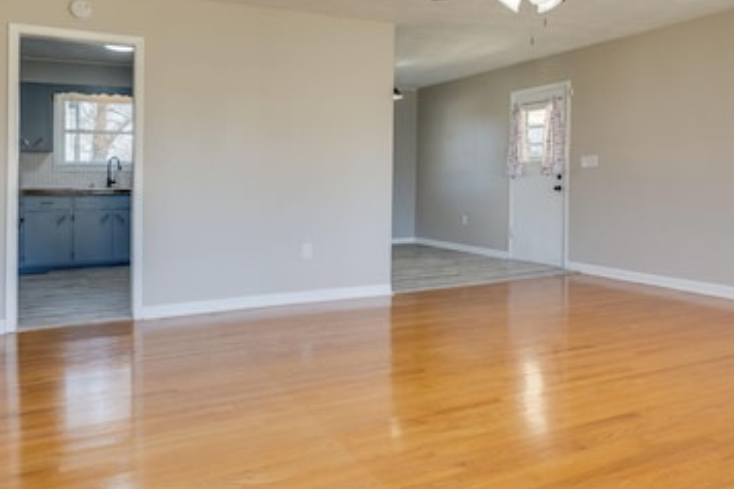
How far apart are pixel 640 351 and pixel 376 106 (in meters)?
2.74

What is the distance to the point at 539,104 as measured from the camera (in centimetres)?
682

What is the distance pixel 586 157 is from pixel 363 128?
2.67 meters

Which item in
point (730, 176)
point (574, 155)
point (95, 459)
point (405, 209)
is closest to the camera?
point (95, 459)

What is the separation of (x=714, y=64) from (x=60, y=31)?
5.21 meters

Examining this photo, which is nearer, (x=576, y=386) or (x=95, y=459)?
(x=95, y=459)

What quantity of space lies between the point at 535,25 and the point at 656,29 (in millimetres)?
1150

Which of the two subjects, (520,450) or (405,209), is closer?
(520,450)

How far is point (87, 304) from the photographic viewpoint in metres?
4.58

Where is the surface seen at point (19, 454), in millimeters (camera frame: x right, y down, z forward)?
(-1267, 755, 2152)

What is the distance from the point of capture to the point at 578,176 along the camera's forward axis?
21.1 feet

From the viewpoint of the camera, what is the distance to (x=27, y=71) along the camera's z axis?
6064 millimetres

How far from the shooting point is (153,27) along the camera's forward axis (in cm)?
407

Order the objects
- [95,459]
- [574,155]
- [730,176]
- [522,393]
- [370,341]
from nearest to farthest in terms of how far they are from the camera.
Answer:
1. [95,459]
2. [522,393]
3. [370,341]
4. [730,176]
5. [574,155]

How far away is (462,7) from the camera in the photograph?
4648mm

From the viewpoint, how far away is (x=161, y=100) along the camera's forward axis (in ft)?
13.6

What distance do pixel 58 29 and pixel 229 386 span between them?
8.94 feet

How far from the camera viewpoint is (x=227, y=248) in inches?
178

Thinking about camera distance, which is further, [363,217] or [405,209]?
[405,209]

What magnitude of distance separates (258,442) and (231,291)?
2.36 metres

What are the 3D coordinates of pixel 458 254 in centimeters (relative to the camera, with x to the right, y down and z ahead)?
(116, 10, 782)

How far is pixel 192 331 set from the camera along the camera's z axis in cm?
391

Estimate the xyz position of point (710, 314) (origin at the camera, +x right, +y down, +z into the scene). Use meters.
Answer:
(2.49, 0.48, 4.59)
